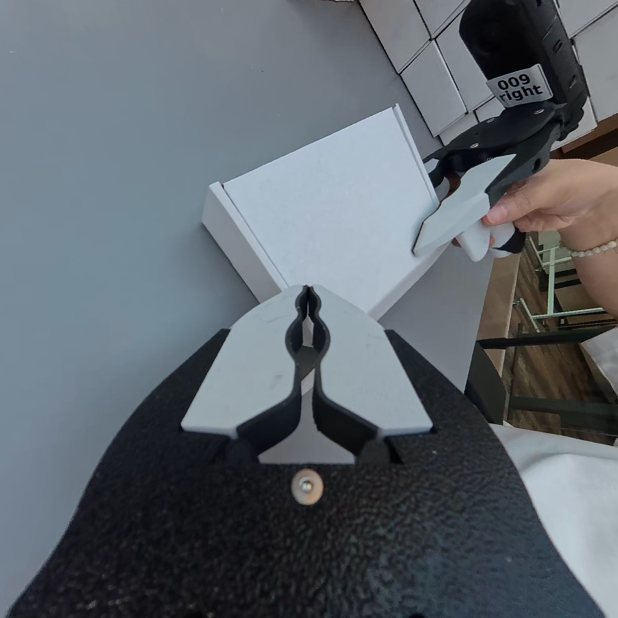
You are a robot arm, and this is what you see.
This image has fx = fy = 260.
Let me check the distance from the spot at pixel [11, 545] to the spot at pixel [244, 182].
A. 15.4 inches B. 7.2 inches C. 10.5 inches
B. 7.2 inches
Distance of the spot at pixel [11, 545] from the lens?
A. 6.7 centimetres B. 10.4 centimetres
B. 10.4 centimetres
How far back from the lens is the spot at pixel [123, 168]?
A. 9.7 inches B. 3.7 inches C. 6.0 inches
C. 6.0 inches
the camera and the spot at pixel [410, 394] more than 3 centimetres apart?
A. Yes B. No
A. Yes
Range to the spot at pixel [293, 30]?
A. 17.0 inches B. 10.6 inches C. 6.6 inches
B. 10.6 inches
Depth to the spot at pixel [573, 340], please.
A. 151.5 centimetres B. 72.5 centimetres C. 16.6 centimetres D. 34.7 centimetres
B. 72.5 centimetres
